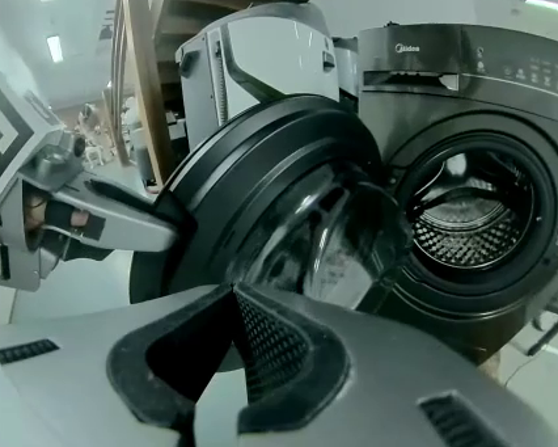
Operator: From the camera's point of view, which is nearer: the spot at <203, 71> or the spot at <164, 113>? Reply in plain English.
Robot: Weighing the spot at <203, 71> against the spot at <164, 113> for camera distance, the nearer is the spot at <203, 71>.
Operator: Measure the straight-line distance from the spot at <164, 113> to the spot at <333, 77>. Measure in mm. Reply in plain English.
Robot: The spot at <333, 77> lies at a distance from the spot at <164, 113> of about 1181 mm.
Operator: Taking depth into account, what's the distance between the spot at <98, 195> and the spot at <203, 71>? Measure in mm. Reply in plain English.
Robot: Measured in 3D, the distance from the spot at <98, 195> to the spot at <203, 71> is 803 mm.
